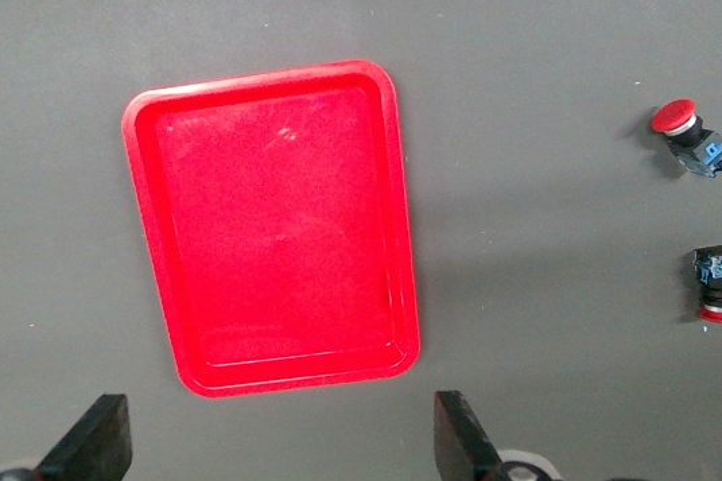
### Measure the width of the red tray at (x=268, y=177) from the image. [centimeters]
I'd estimate 26.7 centimeters.

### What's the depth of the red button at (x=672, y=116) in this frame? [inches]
It's 19.5 inches away.

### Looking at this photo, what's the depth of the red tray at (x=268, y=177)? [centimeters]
Approximately 54.1 centimeters.

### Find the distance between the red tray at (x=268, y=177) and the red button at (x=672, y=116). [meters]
0.397 meters

